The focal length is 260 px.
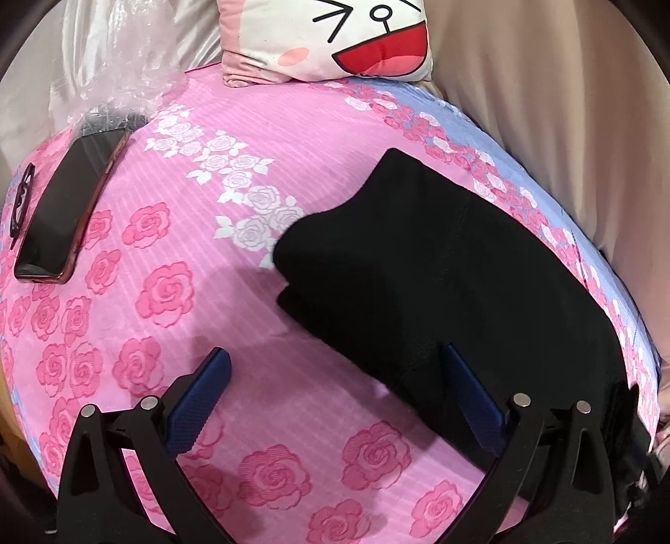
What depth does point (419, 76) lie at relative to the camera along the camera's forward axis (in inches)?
14.17

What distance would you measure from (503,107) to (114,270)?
537 millimetres

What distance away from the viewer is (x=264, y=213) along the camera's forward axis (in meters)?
0.162

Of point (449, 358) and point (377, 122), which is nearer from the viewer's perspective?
point (449, 358)

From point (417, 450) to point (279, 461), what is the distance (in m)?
0.073

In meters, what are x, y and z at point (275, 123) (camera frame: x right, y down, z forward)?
(-0.059, -0.150, 0.224)

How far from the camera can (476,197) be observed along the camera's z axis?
178 mm

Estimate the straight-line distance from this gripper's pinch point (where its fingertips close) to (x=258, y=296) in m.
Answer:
0.046

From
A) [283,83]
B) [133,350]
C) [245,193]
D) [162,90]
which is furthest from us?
[283,83]

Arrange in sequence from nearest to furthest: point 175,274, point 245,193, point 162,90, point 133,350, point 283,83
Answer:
point 133,350 < point 175,274 < point 245,193 < point 162,90 < point 283,83

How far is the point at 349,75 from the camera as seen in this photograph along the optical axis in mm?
334

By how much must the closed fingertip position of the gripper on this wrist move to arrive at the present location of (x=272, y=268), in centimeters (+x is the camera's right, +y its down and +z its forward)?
(-3.5, -3.6, 1.3)

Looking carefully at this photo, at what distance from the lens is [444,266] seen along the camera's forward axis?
0.145 meters

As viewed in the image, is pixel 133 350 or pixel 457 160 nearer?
pixel 133 350

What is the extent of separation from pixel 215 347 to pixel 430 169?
0.647 feet

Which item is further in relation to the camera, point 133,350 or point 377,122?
point 377,122

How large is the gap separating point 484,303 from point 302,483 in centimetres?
14.3

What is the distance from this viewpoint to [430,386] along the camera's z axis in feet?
0.364

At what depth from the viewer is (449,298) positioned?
136 millimetres

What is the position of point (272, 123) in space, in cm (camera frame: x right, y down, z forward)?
(-6.3, -15.0, 22.3)

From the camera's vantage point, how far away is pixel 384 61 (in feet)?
0.996

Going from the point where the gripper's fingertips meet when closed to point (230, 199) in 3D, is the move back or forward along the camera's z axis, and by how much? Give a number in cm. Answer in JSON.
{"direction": "forward", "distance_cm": 3.2}

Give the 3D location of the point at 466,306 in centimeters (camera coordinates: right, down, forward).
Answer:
(7.8, 2.0, 13.6)

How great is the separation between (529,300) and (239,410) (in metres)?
0.192

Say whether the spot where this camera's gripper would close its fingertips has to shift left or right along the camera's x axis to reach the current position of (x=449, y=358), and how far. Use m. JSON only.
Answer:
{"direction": "right", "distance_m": 0.052}

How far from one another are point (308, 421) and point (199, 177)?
0.179 m

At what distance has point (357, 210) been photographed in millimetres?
155
